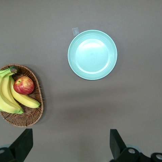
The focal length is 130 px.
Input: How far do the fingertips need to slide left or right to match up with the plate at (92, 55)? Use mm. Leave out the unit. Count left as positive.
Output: -62
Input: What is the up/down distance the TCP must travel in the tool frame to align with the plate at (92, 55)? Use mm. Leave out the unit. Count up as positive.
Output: 142
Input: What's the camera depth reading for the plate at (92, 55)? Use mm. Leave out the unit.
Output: 544
